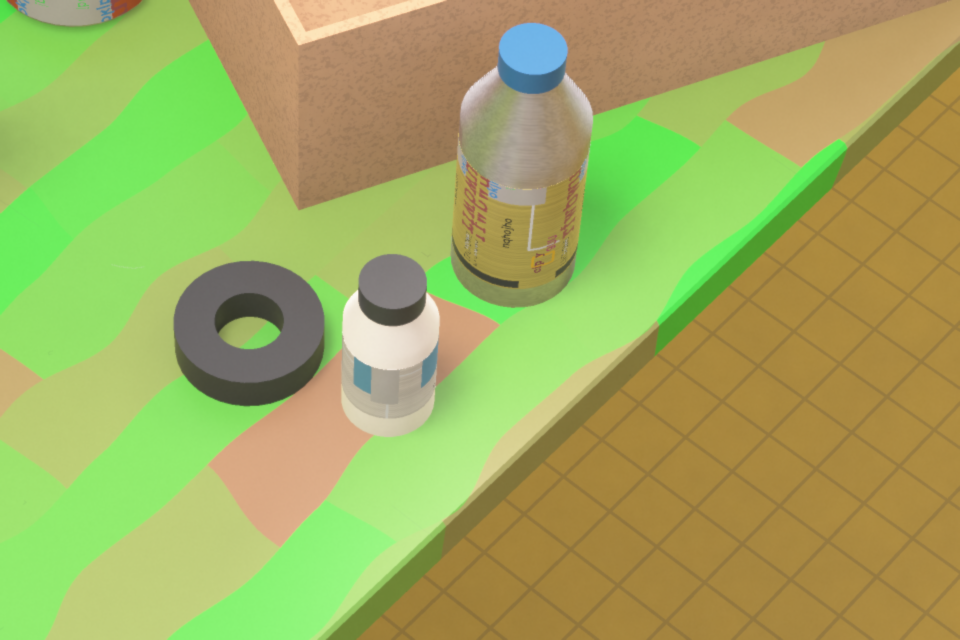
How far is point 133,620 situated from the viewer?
127.1cm

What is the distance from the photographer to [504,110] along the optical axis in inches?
50.70

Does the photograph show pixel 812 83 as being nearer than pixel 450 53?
No

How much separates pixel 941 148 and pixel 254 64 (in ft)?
3.994

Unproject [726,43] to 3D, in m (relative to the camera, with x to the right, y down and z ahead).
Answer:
(0.123, -0.138, 1.454)

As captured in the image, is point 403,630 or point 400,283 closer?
point 400,283

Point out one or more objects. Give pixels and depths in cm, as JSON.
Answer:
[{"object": "bottle", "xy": [521, 173], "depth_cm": 129.9}]

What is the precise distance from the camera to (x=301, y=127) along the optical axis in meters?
1.359

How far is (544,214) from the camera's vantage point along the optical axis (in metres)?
1.325

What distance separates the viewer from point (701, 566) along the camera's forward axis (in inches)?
88.48

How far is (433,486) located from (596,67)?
0.776 feet

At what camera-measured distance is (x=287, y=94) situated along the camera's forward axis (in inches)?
53.45

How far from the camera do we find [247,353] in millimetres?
1334

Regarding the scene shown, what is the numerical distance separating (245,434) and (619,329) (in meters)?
0.185

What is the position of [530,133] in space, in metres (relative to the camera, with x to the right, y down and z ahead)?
(0.022, -0.082, 1.289)

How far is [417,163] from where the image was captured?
142.0 centimetres

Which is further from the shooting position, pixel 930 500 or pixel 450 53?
pixel 930 500

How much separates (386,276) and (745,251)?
0.731 feet
